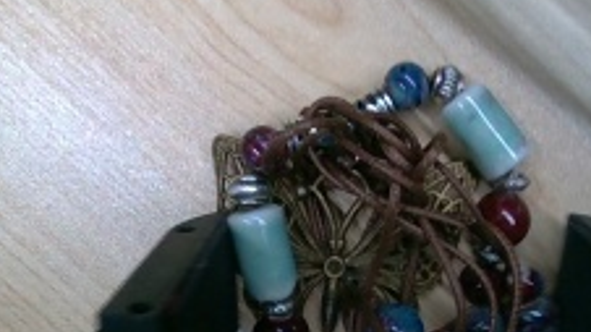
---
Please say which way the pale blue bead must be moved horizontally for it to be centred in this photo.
left

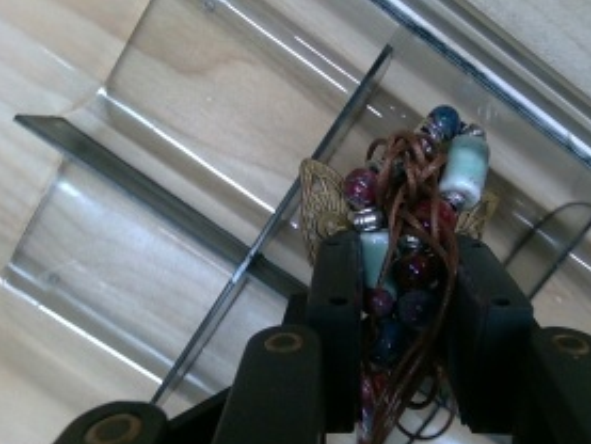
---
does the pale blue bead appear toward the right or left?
right

